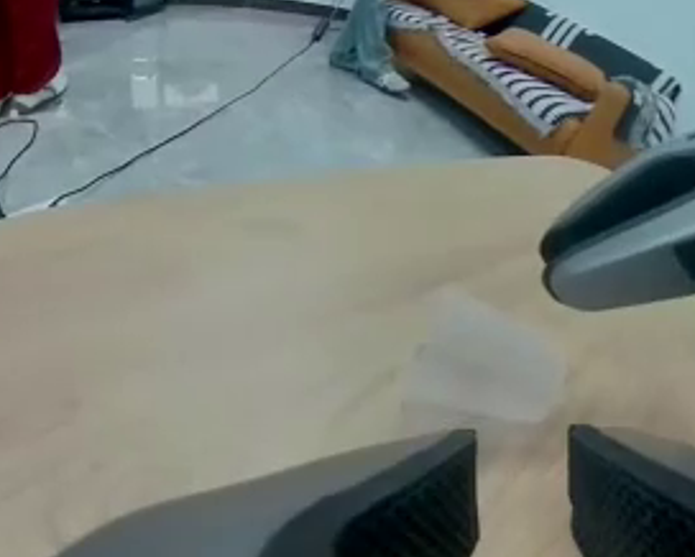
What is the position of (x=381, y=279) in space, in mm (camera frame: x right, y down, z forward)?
(24, 1, 281)

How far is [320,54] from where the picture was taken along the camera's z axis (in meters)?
2.014

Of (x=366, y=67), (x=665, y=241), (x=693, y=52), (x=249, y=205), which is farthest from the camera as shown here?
(x=366, y=67)

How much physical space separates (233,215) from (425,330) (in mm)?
165

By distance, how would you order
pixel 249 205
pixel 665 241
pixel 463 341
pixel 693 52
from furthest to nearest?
pixel 693 52
pixel 249 205
pixel 463 341
pixel 665 241

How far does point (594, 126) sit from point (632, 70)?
2.237 feet

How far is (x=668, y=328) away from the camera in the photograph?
0.908ft

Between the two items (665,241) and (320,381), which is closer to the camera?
(665,241)

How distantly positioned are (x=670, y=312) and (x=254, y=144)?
48.80 inches

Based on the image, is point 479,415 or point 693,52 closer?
point 479,415

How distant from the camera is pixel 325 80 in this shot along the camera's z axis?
1.764m

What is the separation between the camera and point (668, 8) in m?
1.047

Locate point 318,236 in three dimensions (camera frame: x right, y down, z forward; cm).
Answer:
(-2.2, -3.1, 30.2)

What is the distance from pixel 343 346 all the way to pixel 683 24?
1949 mm

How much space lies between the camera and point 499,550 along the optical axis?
16.1 cm

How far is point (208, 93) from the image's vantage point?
4.835 ft

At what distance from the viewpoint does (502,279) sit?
11.67 inches

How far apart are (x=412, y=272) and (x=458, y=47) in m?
1.513

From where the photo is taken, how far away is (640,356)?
249 mm

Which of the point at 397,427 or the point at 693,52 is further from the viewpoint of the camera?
the point at 693,52

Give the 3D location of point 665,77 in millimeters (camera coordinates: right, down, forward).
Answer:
(1299, -908, 1140)

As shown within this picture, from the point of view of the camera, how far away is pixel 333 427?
0.205 meters

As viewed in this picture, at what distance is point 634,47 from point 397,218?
6.017 feet
